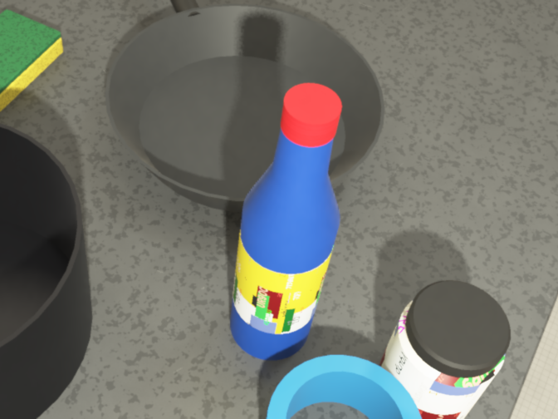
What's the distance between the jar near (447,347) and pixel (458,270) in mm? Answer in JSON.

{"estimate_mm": 165}

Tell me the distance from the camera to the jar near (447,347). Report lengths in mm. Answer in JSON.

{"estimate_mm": 481}

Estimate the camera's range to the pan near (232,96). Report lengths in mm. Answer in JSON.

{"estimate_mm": 726}

